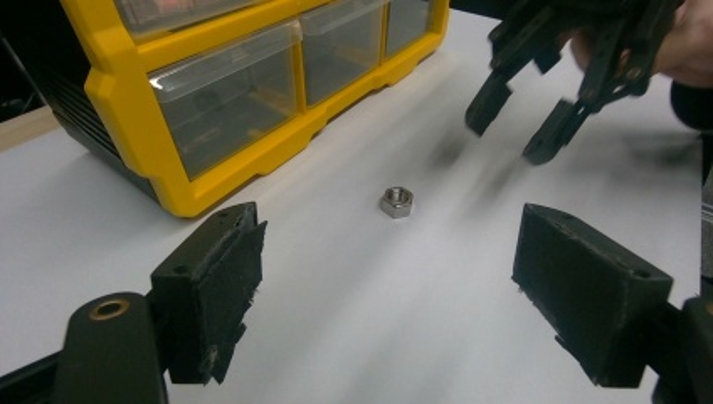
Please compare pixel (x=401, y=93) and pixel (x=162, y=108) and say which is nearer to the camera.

Pixel (x=162, y=108), I think.

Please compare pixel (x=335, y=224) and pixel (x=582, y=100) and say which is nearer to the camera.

Pixel (x=582, y=100), I think.

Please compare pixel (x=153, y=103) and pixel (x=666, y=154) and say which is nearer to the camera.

Pixel (x=153, y=103), I think.

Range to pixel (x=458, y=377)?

Depth: 19.2 cm.

